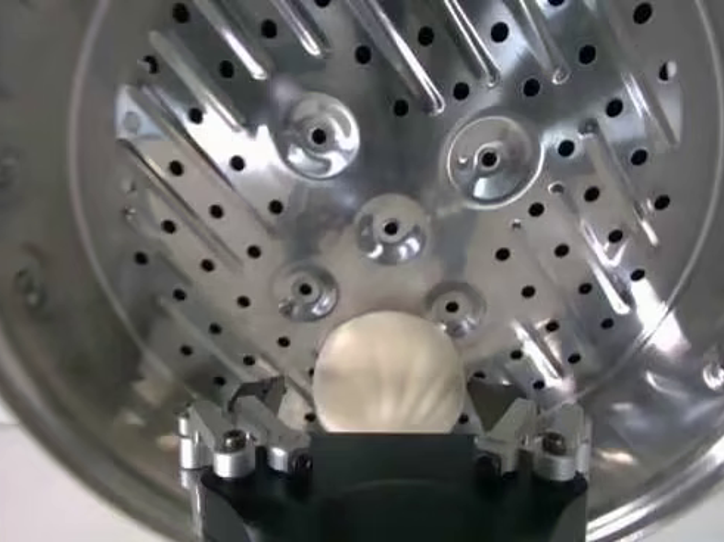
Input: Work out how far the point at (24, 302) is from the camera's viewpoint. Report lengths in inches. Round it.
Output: About 7 in.
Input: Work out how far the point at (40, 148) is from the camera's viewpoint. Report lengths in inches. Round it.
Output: About 7 in.
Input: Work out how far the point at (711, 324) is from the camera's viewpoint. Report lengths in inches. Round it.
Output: About 8 in.
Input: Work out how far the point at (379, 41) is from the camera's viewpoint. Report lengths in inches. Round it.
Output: About 7 in.
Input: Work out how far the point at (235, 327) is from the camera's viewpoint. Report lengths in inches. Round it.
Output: About 10 in.
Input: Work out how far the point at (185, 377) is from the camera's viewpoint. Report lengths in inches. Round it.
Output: About 10 in.
